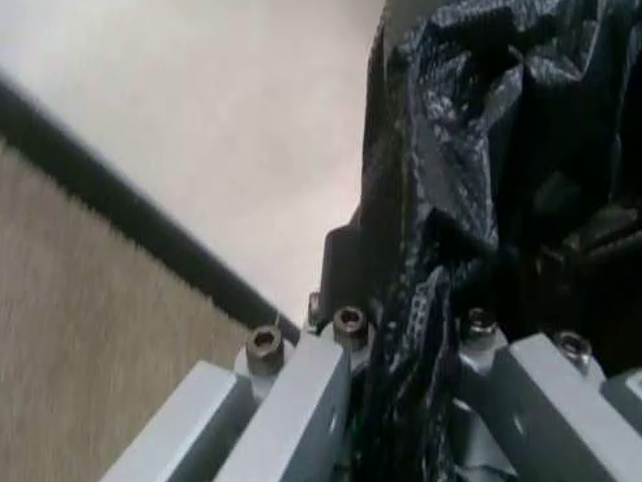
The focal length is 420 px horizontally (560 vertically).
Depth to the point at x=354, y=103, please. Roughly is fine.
16 inches
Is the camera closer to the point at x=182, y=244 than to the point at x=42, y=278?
No
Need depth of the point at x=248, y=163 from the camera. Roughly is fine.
17 inches
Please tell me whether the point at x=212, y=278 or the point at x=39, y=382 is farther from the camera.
The point at x=212, y=278
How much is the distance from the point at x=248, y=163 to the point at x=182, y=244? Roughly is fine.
5 inches
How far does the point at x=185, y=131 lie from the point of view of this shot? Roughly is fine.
16 inches
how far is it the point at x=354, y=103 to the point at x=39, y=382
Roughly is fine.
13 inches
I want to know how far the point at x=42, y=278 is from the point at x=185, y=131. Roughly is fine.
7 inches
